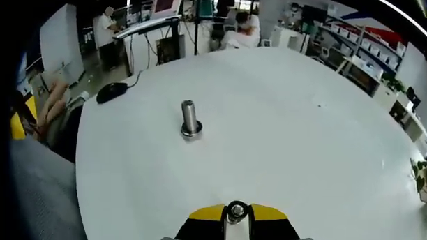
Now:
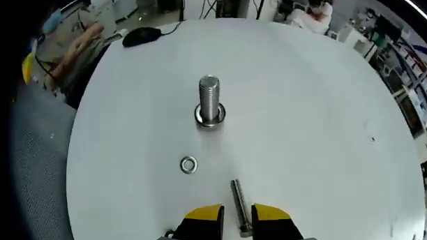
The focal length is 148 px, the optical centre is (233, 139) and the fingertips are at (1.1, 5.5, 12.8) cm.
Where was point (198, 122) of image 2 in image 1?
[184, 135]
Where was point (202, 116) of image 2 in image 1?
[187, 129]
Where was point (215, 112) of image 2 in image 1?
[195, 125]
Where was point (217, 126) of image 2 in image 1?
[198, 136]
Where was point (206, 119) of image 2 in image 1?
[190, 131]
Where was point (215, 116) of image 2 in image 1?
[196, 127]
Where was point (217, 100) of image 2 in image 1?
[195, 117]
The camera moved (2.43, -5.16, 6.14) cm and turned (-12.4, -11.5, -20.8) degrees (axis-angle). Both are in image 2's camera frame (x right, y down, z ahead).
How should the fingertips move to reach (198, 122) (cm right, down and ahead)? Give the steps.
In image 1: (184, 135)
Lens distortion: small
With the camera's turn undone = (184, 135) rotated by (12.4, 11.5, 20.8) degrees = (224, 92)
Disparity in y = 92 − 122 = -30 px
Pixels from centre = 92 − 139 = -47 px
Depth = (focal length × move down − pixels from centre × move ahead) / disparity = (148 × (-5.16) − (-47) × 6.14) / (-30) = (-763.68 − (-288.58)) / (-30) = -475.1 / (-30) = 15.8 cm
Right of the camera = (x − centre x) × depth / focal length = (198 − 233) × 15.8 / 148 = -3.7 cm
Down from the camera = (y − centre y) × depth / focal length = (122 − 139) × 15.8 / 148 = -1.8 cm
From the fingertips = (right, down, depth) − fingertips = (-3.7, -1.8, 15.8) − (1.1, 5.5, 12.8) = (-4.8, -7.3, 3.0) cm
Would closing now pinch that exact spot? no
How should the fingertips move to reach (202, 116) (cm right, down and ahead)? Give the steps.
In image 1: (187, 129)
Lens distortion: small
With the camera's turn undone = (187, 129) rotated by (12.4, 11.5, 20.8) degrees = (228, 87)
Disparity in y = 87 − 116 = -29 px
Pixels from centre = 87 − 139 = -52 px
Depth = (focal length × move down − pixels from centre × move ahead) / disparity = (148 × (-5.16) − (-52) × 6.14) / (-29) = (-763.68 − (-319.28)) / (-29) = -444.4 / (-29) = 15.3 cm
Right of the camera = (x − centre x) × depth / focal length = (202 − 233) × 15.3 / 148 = -3.2 cm
Down from the camera = (y − centre y) × depth / focal length = (116 − 139) × 15.3 / 148 = -2.4 cm
From the fingertips = (right, down, depth) − fingertips = (-3.2, -2.4, 15.3) − (1.1, 5.5, 12.8) = (-4.3, -7.9, 2.5) cm
Would closing now pinch that exact spot? no
